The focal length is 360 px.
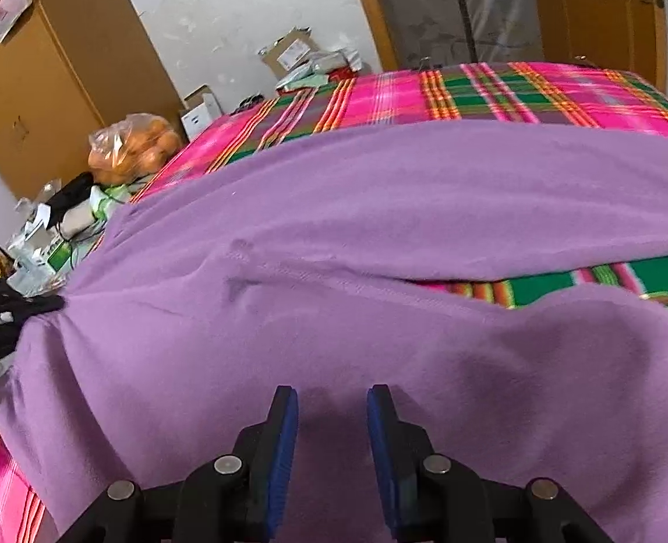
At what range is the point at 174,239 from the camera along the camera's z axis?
28.5cm

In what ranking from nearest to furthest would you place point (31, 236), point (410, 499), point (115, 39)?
point (410, 499) → point (31, 236) → point (115, 39)

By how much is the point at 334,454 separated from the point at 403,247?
0.379 feet

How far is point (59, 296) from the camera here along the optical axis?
11.02 inches

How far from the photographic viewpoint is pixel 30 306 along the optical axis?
252 millimetres

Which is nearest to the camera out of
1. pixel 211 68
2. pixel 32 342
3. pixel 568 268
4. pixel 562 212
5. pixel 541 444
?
pixel 541 444

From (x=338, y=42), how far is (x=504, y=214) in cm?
144.9

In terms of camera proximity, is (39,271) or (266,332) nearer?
(266,332)

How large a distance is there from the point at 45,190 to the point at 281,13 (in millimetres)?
1137

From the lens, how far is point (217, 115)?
1.492 m

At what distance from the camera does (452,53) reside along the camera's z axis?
1486mm

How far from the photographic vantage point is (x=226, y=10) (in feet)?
3.899

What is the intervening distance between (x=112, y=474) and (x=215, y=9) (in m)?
1.683

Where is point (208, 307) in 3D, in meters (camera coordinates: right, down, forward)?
(-0.074, 0.021, 0.201)

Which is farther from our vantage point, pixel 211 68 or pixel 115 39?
pixel 211 68

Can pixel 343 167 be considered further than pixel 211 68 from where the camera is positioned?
No

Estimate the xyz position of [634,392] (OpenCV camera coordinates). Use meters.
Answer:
(0.118, 0.044, 0.096)

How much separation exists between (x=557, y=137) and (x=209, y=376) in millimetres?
308

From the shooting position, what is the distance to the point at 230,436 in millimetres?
142

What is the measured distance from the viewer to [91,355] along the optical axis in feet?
0.687

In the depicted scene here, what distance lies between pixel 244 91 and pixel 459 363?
5.497 ft

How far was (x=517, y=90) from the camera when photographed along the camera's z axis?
344mm

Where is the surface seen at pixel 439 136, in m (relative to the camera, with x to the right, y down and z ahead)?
(0.086, -0.112, 0.271)
